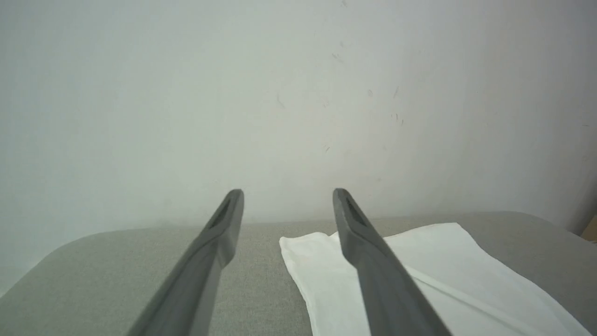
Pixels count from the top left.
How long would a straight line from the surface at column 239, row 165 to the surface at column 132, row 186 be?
24.7 centimeters
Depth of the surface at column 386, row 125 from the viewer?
53.8 centimeters
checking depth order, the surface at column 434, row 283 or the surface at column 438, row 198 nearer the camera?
The surface at column 434, row 283
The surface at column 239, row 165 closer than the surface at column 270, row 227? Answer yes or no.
No
